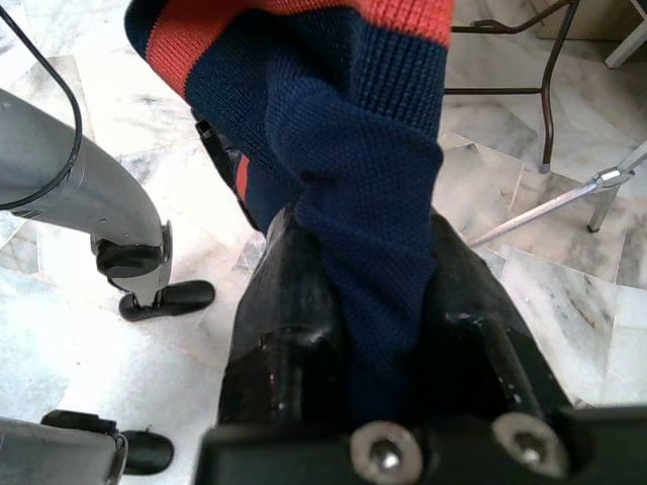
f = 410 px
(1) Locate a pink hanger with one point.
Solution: This photo doesn't show any pink hanger.
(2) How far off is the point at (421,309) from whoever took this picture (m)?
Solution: About 0.061 metres.
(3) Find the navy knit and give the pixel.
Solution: (375,152)
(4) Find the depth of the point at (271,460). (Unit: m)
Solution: About 0.055 metres.
